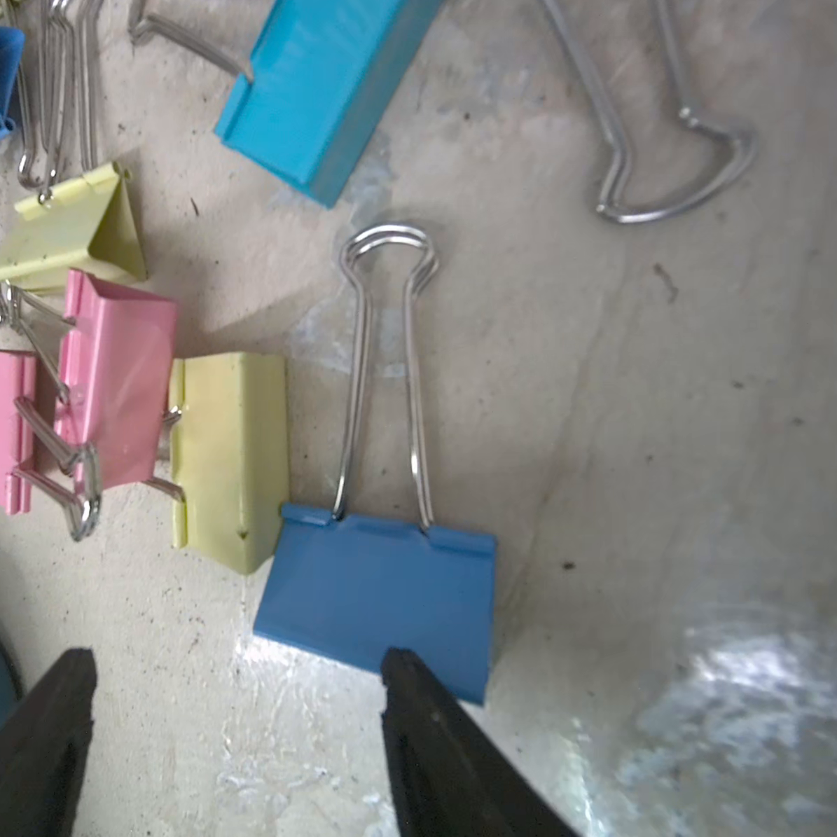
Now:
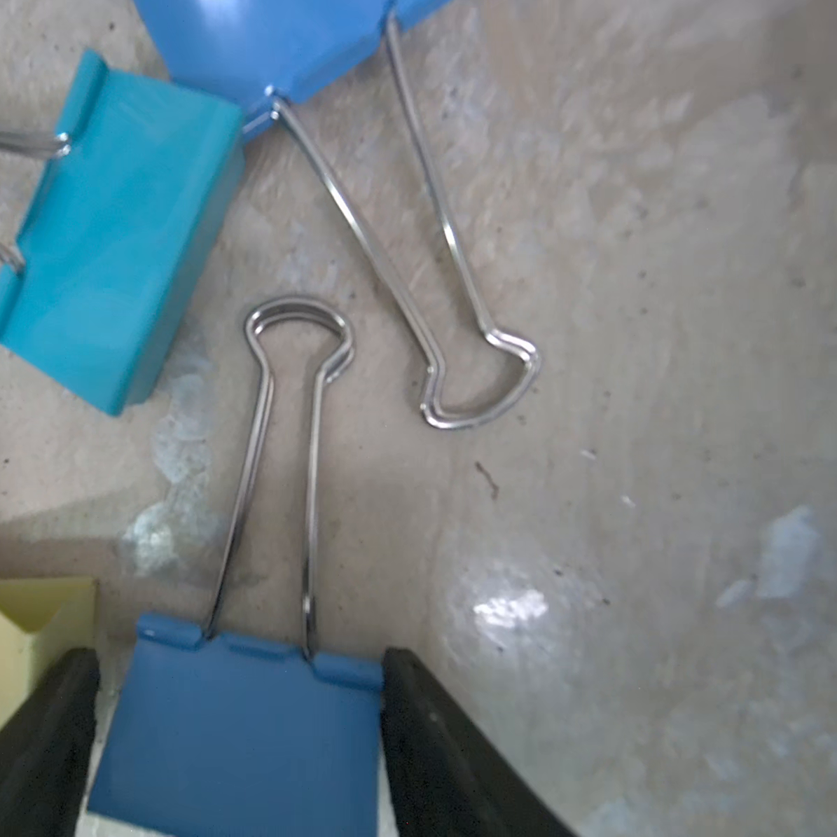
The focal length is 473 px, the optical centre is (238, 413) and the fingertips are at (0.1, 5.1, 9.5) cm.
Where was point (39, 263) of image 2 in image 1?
[263, 76]
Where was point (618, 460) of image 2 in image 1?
out of view
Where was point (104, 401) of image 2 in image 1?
[301, 178]
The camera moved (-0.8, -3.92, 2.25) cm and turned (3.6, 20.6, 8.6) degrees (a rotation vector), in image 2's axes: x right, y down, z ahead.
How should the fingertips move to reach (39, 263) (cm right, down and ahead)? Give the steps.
In image 1: (263, 76)
Lens distortion: small, but non-square pixels can throw off triangulation
Depth ≈ 8.8 cm
Right of the camera ≈ -3.7 cm
Down from the camera ≈ -2.6 cm
Offset = (right, down, depth) − fingertips = (-3.7, -2.6, 8.8) − (0.1, 5.1, 9.5) = (-3.8, -7.7, -0.7) cm
If I closed now, would that point be between the fingertips? no
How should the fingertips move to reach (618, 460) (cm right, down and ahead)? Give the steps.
In image 1: out of view, so can't triangulate
Depth ≈ 9.1 cm
Right of the camera = (x − centre x) × depth ÷ focal length = (618 − 238) × 9.1 ÷ 473 = 7.3 cm
Down from the camera = (y − centre y) × depth ÷ focal length = (460 − 413) × 9.1 ÷ 473 = 0.9 cm
Offset = (right, down, depth) − fingertips = (7.3, 0.9, 9.1) − (0.1, 5.1, 9.5) = (7.2, -4.2, -0.4) cm
If I closed now, would that point be between the fingertips? no
